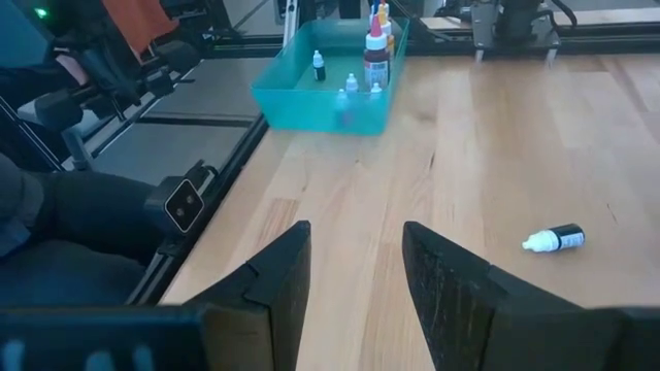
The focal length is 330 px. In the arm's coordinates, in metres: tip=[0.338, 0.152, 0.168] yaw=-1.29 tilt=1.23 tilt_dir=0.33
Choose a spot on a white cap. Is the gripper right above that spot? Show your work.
White cap: at (352, 81)
Where the gripper would land: below the picture
Error right in the picture ≈ 0.008 m
Error up in the picture ≈ 0.374 m
Picture right, in the arm's axes = (cos(yaw), sin(yaw)) = (cos(-1.29), sin(-1.29)) = (0.277, -0.961)
Picture up, in the arm's axes = (-sin(yaw), cos(yaw)) = (0.961, 0.277)
Move = error right × picture right + error up × picture up = 0.008 × (0.277, -0.961) + 0.374 × (0.961, 0.277) = (0.362, 0.096) m
New position = tip + move = (0.338, 0.152) + (0.362, 0.096) = (0.700, 0.248) m
Length of the move = √(0.362² + 0.096²) = 0.375 m
Lined up (within 0.02 m)? 0.375 ≥ 0.02, so no
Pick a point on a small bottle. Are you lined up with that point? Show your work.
Small bottle: at (562, 237)
Where the gripper would land: below the picture
Error right in the picture ≈ 0.168 m
Error up in the picture ≈ 0.113 m
Picture right, in the arm's axes = (cos(yaw), sin(yaw)) = (cos(-1.29), sin(-1.29)) = (0.277, -0.961)
Picture up, in the arm's axes = (-sin(yaw), cos(yaw)) = (0.961, 0.277)
Move = error right × picture right + error up × picture up = 0.168 × (0.277, -0.961) + 0.113 × (0.961, 0.277) = (0.155, -0.130) m
New position = tip + move = (0.338, 0.152) + (0.155, -0.130) = (0.493, 0.022) m
Length of the move = √(0.155² + (-0.130)²) = 0.202 m
Lined up (within 0.02 m)? 0.202 ≥ 0.02, so no
